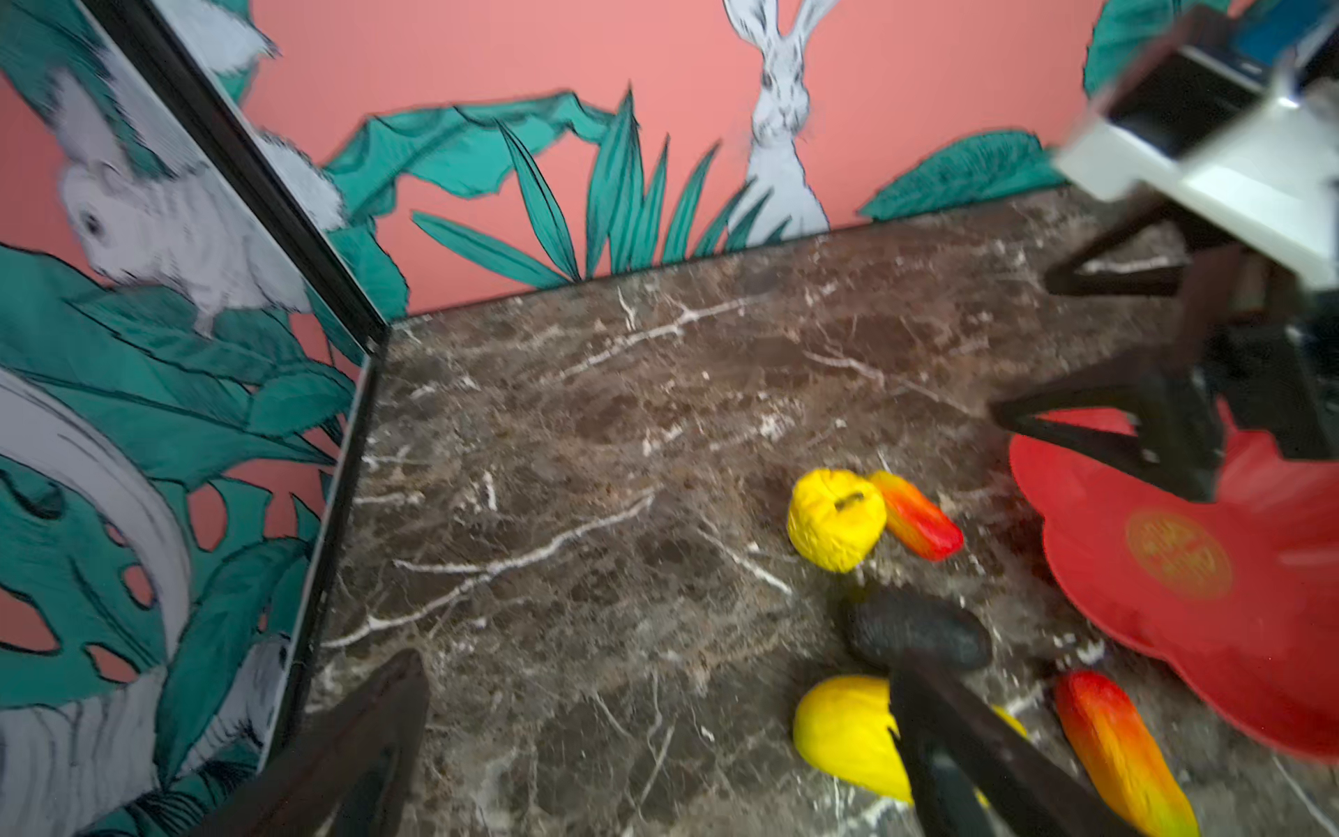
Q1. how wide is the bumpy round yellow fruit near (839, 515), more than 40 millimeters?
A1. Yes.

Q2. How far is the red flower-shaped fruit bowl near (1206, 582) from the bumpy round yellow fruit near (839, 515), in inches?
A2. About 9.9 inches.

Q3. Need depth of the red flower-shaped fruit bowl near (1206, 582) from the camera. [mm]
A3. About 320 millimeters.

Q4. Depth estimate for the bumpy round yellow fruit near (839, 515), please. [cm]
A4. About 32.6 centimeters.

